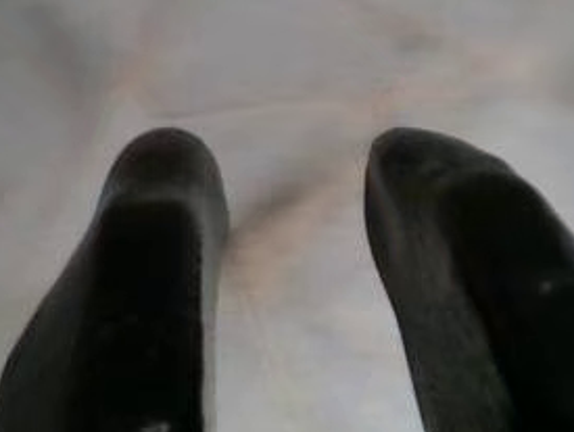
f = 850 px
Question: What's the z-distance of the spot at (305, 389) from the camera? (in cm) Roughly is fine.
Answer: 65cm

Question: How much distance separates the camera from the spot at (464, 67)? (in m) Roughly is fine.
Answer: 0.69m

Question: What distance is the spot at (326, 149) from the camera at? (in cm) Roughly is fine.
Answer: 65cm

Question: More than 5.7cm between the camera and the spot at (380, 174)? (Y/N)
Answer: Y

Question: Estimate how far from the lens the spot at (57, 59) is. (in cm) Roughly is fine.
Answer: 66cm

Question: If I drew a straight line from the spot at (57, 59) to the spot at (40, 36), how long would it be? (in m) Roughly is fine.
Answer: 0.03m

